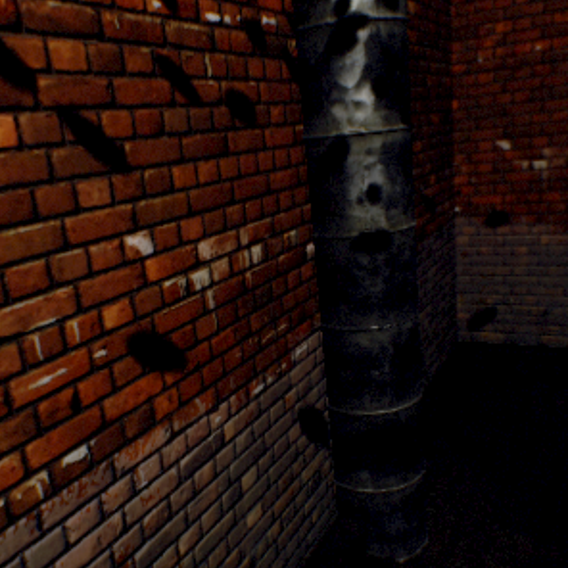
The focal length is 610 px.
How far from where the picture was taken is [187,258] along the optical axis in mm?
2354

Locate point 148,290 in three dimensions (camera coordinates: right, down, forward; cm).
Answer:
(-48, 3, 216)

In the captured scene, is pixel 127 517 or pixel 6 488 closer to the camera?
pixel 6 488

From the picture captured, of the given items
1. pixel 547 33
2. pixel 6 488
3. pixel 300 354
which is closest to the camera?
pixel 6 488

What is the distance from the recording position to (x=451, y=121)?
5.89m

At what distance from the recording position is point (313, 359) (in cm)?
336

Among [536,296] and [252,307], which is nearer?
[252,307]

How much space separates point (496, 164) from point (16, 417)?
5.21 metres

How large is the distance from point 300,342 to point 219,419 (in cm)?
79

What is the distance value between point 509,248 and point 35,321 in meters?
5.16

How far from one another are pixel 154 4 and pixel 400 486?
9.07 ft

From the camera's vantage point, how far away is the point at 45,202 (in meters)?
1.77

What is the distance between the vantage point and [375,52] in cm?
299

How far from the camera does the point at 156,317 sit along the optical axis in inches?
86.5

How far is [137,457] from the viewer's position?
211 cm

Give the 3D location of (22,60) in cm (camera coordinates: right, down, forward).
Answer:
(-71, -60, 171)

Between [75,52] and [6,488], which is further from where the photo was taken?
[75,52]

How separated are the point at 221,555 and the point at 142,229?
1457 mm

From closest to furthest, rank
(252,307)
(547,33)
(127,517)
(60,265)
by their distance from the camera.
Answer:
(60,265) → (127,517) → (252,307) → (547,33)

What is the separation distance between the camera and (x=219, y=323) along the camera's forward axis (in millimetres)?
2553

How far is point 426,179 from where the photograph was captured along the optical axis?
17.1ft

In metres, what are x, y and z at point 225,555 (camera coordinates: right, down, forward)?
(-0.26, 1.20, 2.61)

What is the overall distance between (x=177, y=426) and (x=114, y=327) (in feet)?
1.72
